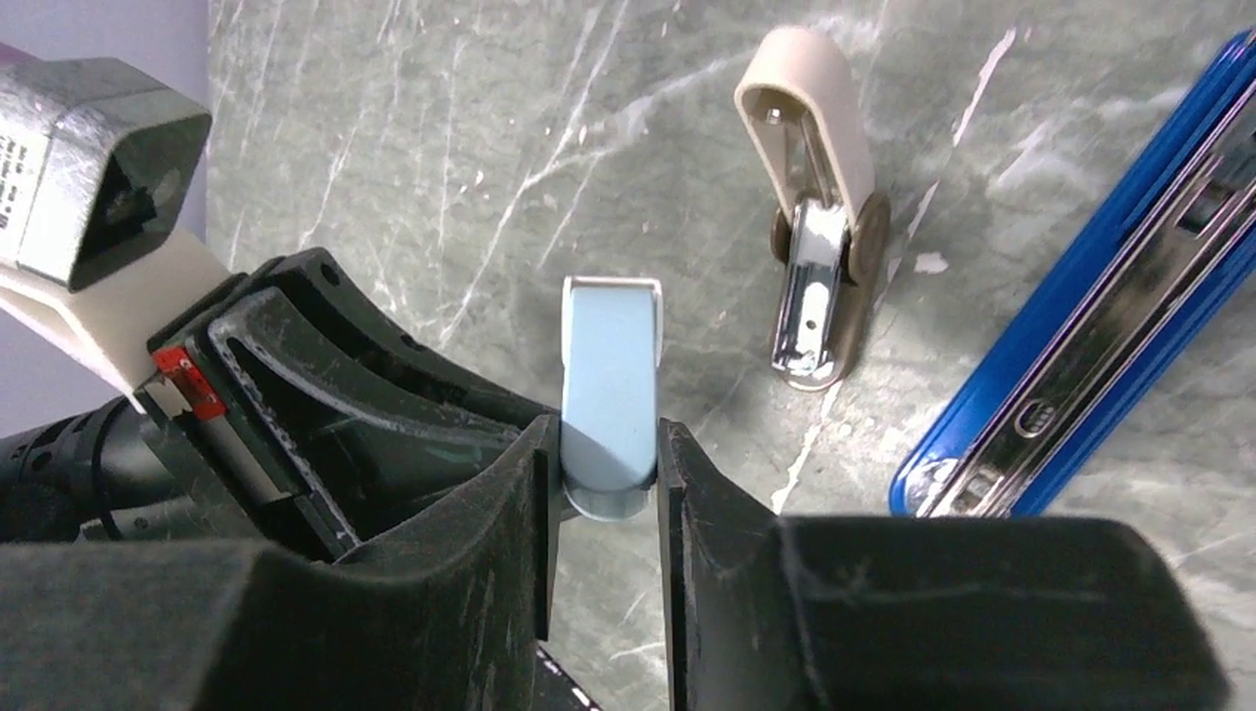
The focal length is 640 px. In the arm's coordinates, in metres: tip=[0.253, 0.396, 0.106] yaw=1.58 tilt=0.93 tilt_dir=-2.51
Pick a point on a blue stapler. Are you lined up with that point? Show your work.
Blue stapler: pixel (1157, 259)
Where the gripper would land if lowered vertically: (782, 376)
Error right in the picture ≈ 0.095 m
Error up in the picture ≈ 0.040 m
Picture right, in the arm's axes = (cos(yaw), sin(yaw)) = (cos(1.58), sin(1.58)) = (-0.009, 1.000)
Picture up, in the arm's axes = (-sin(yaw), cos(yaw)) = (-1.000, -0.009)
Move = error right * picture right + error up * picture up = 0.095 * (-0.009, 1.000) + 0.040 * (-1.000, -0.009) = (-0.041, 0.095) m
New position = tip + move = (0.253, 0.396) + (-0.041, 0.095) = (0.212, 0.491) m
Distance to move = sqrt((-0.041)^2 + 0.095^2) = 0.103 m
Lined up (within 0.02 m)? 0.103 >= 0.02, so no
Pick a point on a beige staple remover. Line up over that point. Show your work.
Beige staple remover: pixel (796, 97)
Where the gripper would land if lowered vertically: (782, 376)
Error right in the picture ≈ 0.031 m
Error up in the picture ≈ 0.075 m
Picture right, in the arm's axes = (cos(yaw), sin(yaw)) = (cos(1.58), sin(1.58)) = (-0.009, 1.000)
Picture up, in the arm's axes = (-sin(yaw), cos(yaw)) = (-1.000, -0.009)
Move = error right * picture right + error up * picture up = 0.031 * (-0.009, 1.000) + 0.075 * (-1.000, -0.009) = (-0.075, 0.030) m
New position = tip + move = (0.253, 0.396) + (-0.075, 0.030) = (0.178, 0.426) m
Distance to move = sqrt((-0.075)^2 + 0.030^2) = 0.081 m
Lined up before the move (within 0.02 m)? 0.081 >= 0.02, so no
